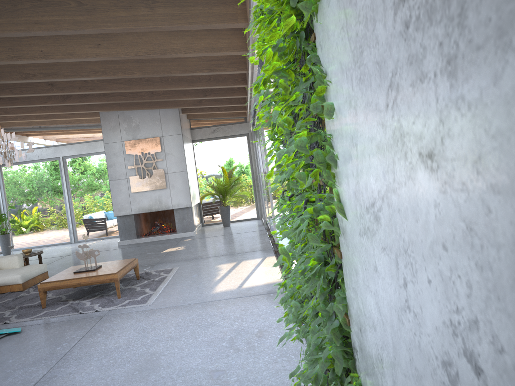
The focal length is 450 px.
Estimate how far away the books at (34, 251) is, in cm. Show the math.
Endpoints: (22, 252), (43, 250)
Physical size ~ 39.8 cm
Size in pixels = sqrt((43 - 22)**2 + (252 - 250)**2) = 21 px
Distance = focal length * physical size / size in pixels = 450 * 39.8 / 21 = 852.9 cm
